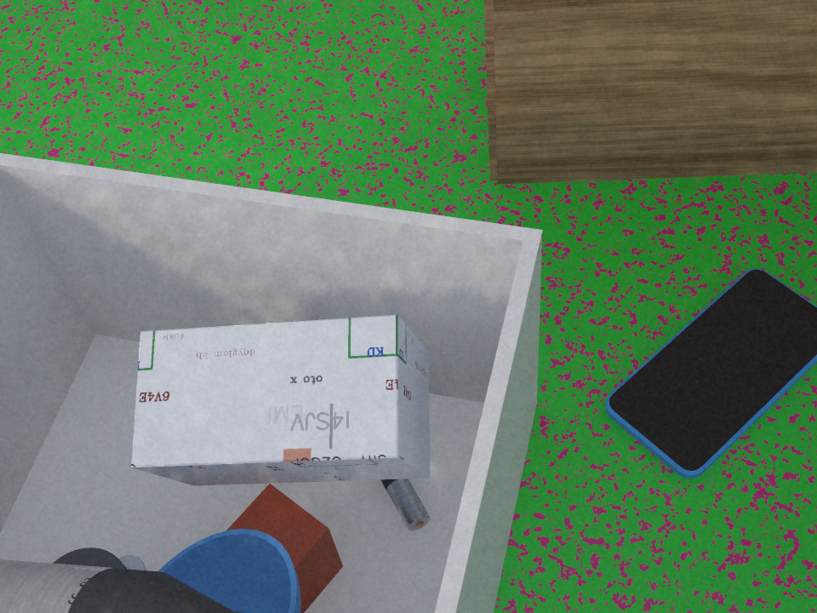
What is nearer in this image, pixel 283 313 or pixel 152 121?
pixel 283 313

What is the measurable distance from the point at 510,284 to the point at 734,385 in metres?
0.182

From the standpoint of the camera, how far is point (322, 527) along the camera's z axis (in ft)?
1.808

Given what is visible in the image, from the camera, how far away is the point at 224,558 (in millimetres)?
528

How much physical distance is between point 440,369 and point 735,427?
175mm

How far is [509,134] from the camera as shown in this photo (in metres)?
0.706

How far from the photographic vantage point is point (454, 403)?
648 millimetres

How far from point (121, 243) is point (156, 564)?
183 millimetres

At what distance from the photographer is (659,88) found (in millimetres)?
668

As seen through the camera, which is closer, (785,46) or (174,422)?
(174,422)

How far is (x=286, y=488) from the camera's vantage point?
0.626 m

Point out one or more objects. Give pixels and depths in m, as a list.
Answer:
- box [283,403]: 0.499 m

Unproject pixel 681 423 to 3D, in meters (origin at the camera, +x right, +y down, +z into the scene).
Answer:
(0.160, 0.069, 0.622)

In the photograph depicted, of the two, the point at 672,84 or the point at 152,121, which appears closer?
the point at 672,84

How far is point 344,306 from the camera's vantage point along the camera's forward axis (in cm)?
59.4

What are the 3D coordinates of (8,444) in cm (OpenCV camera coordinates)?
(-23.3, 8.1, 61.9)

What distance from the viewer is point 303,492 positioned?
623mm

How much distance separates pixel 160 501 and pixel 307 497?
0.289ft
